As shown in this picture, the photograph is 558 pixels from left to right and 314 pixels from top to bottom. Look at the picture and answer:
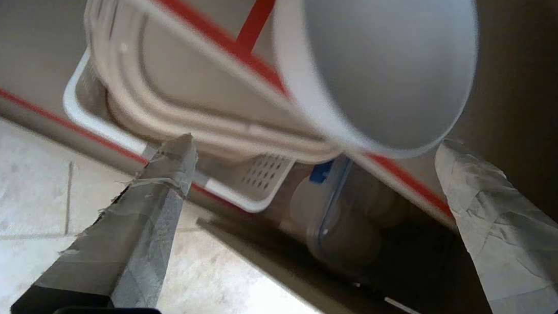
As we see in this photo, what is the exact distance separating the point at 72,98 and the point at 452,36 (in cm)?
32.3

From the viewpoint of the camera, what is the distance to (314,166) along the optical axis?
500 mm

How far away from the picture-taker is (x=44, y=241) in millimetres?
542

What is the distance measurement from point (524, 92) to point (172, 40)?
0.34m

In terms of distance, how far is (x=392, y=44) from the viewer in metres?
0.18

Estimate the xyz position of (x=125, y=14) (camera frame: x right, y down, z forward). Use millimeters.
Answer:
(-108, -100, 237)

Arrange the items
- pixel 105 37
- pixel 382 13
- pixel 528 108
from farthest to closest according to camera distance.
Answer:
pixel 528 108 → pixel 105 37 → pixel 382 13

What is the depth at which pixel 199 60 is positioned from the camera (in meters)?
0.26

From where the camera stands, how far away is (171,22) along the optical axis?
165 mm

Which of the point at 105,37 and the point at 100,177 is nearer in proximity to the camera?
the point at 105,37

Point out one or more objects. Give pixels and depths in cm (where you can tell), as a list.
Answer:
- dish (386, 61): 18.5 cm
- clear container (340, 219)

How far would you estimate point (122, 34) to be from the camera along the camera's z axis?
0.781ft

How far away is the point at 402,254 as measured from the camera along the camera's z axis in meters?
0.55

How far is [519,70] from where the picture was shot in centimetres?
32.1

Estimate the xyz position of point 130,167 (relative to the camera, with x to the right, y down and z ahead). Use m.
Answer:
(-0.230, 0.016, 0.519)

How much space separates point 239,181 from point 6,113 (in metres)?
0.32

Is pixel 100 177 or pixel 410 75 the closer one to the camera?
pixel 410 75

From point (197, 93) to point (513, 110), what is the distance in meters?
0.30
